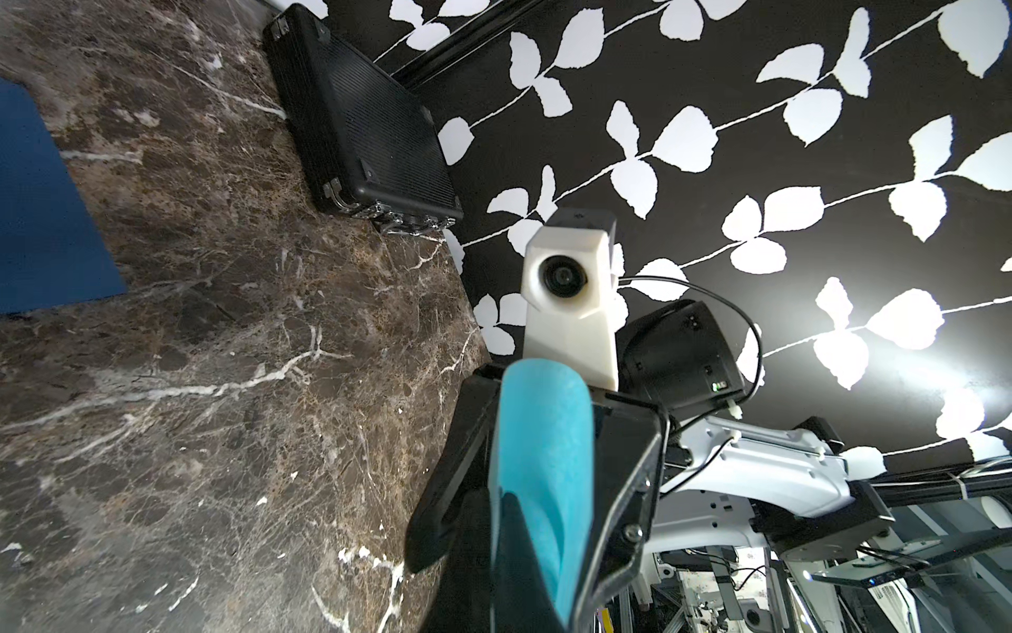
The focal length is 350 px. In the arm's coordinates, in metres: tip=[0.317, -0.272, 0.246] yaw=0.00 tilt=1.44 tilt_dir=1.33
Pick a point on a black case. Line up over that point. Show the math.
Black case: at (367, 126)
Spot straight below the gripper: (76, 601)
Gap right in the picture ≈ -0.044 m, ignoring height (the point only appears right of the landing spot because of the viewpoint)
Gap up in the picture ≈ 0.416 m
Picture right, in the arm's axes = (cos(yaw), sin(yaw)) = (cos(0.00), sin(0.00)) = (1.000, 0.000)
Picture up, in the arm's axes = (-sin(yaw), cos(yaw)) = (0.000, 1.000)
Move = gap right × picture right + gap up × picture up = -0.044 × (1.000, 0.000) + 0.416 × (0.000, 1.000) = (-0.044, 0.416) m
Target = tip + move = (0.317, -0.272) + (-0.044, 0.416) = (0.273, 0.144) m
Distance to move = √((-0.044)² + 0.416²) = 0.418 m
Lined up already (within 0.02 m)? 0.418 ≥ 0.02, so no
